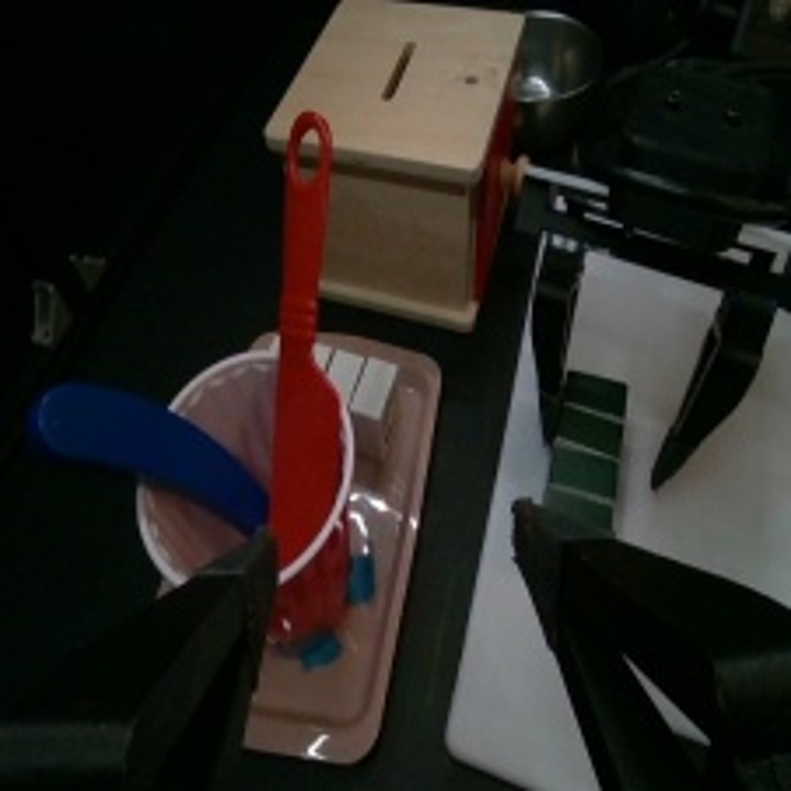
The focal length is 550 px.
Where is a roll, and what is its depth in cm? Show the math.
Location: (593, 442)
Endpoints: (554, 448), (616, 455)
Span in the image = sqrt((616 - 554)**2 + (455 - 448)**2) = 62 px
Actual span ~ 3.5 cm
Distance = focal length * actual span / span in the image = 550 * 3.5 / 62 = 31.0 cm
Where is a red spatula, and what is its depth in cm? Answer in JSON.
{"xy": [302, 316], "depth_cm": 25.5}
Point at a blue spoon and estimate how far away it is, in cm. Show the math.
Location: (141, 446)
Endpoints: (37, 401), (264, 493)
Span in the image = sqrt((264 - 37)**2 + (493 - 401)**2) = 245 px
Actual span ~ 11.0 cm
Distance = focal length * actual span / span in the image = 550 * 11.0 / 245 = 24.7 cm
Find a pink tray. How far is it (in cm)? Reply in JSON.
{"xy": [344, 666], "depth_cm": 31.4}
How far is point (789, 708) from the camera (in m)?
0.072
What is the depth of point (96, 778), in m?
0.068
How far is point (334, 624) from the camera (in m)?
0.311
